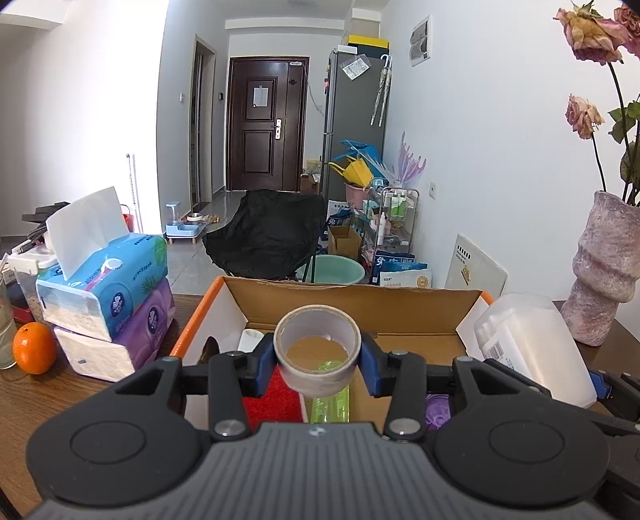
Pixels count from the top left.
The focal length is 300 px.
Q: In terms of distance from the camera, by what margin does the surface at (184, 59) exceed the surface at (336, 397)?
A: Relative to the camera, the surface at (184, 59) is deeper than the surface at (336, 397) by 2.00 m.
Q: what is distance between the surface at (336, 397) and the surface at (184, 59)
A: The distance of the surface at (336, 397) from the surface at (184, 59) is about 3.27 m.
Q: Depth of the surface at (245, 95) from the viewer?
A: In this image, the depth of the surface at (245, 95) is roughly 3.86 m.
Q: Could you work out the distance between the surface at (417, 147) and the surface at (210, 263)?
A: The direct distance between the surface at (417, 147) and the surface at (210, 263) works out to 1.74 m.
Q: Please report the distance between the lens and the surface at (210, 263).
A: The estimated depth of the surface at (210, 263) from the camera is 2.20 m.
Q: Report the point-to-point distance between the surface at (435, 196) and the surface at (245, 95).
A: The distance from the surface at (435, 196) to the surface at (245, 95) is 3.59 m.
